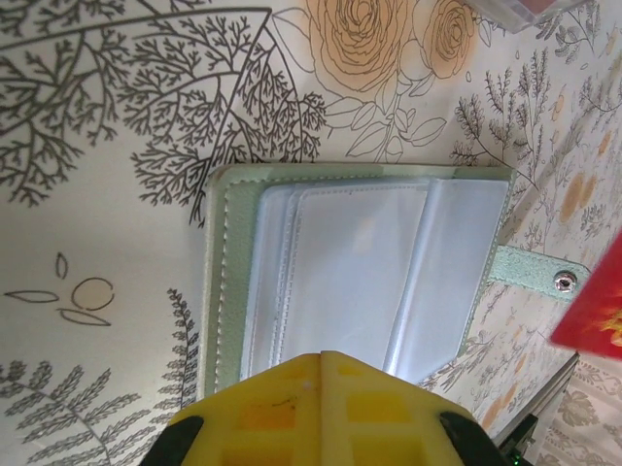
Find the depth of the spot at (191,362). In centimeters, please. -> 9.6 cm.
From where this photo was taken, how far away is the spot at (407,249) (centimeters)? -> 13.1 cm.
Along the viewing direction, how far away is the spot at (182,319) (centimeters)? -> 9.0 cm.
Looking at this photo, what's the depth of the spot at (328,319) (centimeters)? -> 11.2 cm.
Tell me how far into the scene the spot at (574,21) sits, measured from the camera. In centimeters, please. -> 18.2 cm.
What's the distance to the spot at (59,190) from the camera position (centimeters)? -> 6.4 cm.
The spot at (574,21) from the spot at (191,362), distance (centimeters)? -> 22.5 cm.
